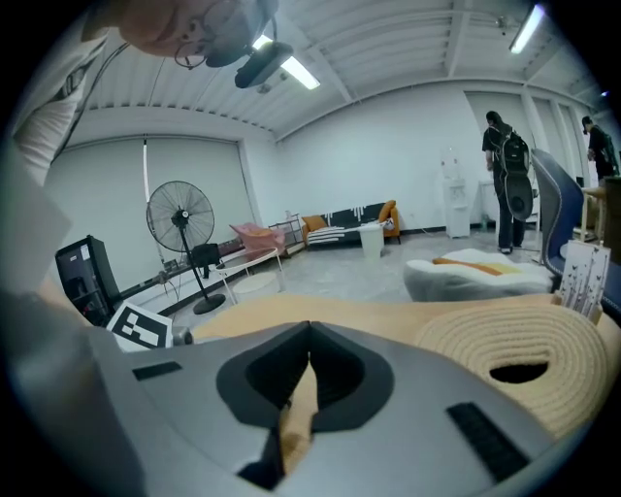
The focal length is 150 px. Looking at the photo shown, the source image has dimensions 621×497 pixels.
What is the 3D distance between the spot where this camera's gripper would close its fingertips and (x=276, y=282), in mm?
1420

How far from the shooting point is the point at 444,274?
16.04 inches

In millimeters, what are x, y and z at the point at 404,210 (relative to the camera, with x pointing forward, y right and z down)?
(2364, 1670, -705)

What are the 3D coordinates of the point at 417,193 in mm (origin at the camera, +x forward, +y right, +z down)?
(2156, 1851, -971)

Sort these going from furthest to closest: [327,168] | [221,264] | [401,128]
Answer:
[327,168]
[401,128]
[221,264]

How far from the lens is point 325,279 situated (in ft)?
5.207

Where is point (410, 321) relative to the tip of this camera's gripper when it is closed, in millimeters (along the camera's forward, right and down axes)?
(139, 206, 95)

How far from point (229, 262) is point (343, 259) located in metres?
1.447

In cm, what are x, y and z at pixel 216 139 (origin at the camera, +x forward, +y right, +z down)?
(205.1, -178.2, -204.2)

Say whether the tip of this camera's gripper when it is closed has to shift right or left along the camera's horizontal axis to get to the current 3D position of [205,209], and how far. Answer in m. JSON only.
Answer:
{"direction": "left", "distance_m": 1.264}

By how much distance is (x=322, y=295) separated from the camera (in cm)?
128.1

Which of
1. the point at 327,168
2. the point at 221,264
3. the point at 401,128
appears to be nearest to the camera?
the point at 221,264

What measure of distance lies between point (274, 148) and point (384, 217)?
2.896 m

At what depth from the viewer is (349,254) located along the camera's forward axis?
217.5 centimetres

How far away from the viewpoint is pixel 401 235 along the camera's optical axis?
98.00 inches

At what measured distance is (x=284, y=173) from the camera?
10.785ft

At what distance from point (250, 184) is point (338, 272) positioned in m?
2.330

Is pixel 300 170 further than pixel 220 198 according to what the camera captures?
Yes

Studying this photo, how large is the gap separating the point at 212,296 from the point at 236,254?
950mm

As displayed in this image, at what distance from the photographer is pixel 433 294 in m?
0.458

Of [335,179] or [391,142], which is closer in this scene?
[391,142]

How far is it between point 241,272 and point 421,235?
10.587ft

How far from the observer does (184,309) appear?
4.757ft

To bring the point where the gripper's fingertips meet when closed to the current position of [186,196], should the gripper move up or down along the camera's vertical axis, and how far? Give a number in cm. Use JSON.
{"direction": "up", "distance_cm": 63.1}

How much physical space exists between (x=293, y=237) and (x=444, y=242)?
2.897 meters

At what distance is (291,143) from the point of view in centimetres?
296.0

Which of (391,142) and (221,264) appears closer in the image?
(221,264)
